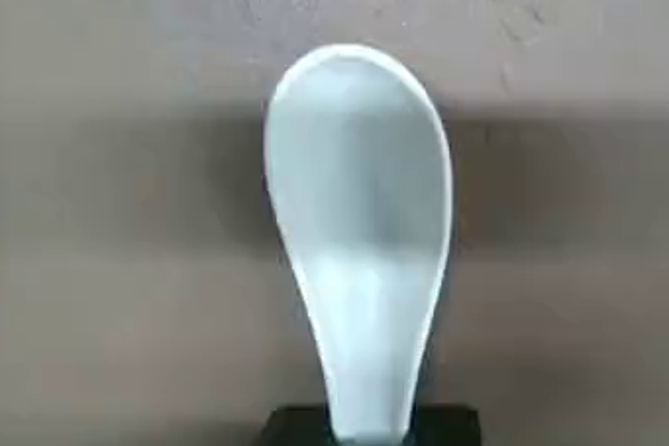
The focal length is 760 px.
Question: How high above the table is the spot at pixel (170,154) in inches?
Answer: 0.0 inches.

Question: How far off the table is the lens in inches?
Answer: 6.2 inches.

